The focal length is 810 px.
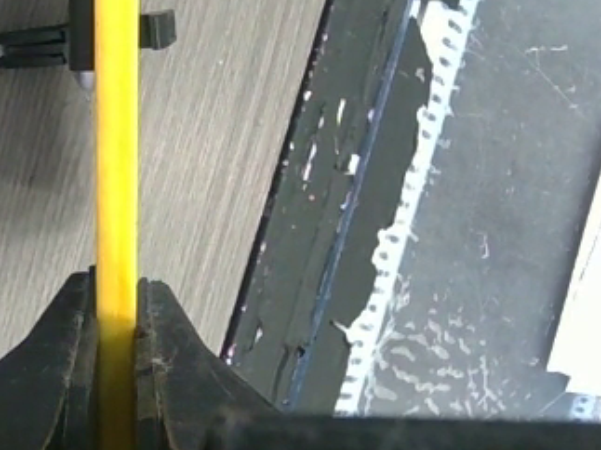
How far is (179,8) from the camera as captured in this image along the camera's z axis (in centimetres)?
34.5

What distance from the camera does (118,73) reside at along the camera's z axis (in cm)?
10.3

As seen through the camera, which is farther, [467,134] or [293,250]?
[467,134]

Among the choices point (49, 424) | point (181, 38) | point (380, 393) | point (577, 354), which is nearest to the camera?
point (49, 424)

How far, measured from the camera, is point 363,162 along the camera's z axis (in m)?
0.469

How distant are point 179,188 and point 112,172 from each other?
264mm

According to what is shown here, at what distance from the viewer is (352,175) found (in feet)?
1.525

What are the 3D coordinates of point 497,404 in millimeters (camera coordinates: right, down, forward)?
(146, 137, 668)

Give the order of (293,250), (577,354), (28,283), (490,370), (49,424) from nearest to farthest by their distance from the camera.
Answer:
(49,424)
(28,283)
(293,250)
(490,370)
(577,354)

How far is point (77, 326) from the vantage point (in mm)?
110

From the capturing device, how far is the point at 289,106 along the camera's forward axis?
415mm

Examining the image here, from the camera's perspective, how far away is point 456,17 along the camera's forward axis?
1.654 feet

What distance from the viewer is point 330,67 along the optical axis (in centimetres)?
43.0

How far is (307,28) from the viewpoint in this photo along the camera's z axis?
412 mm

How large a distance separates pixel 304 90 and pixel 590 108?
1.079 ft

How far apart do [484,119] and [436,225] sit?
77 mm

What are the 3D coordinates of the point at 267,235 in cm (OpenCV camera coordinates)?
(-1.9, 0.5, 42.4)

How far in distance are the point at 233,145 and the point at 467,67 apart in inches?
7.85

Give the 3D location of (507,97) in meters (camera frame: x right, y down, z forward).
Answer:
(0.132, -0.085, 0.570)

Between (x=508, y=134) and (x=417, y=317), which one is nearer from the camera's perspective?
(x=417, y=317)

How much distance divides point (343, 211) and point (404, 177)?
5.6 centimetres

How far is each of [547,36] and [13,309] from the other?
0.430m

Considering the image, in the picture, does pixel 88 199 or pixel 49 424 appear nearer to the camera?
pixel 49 424
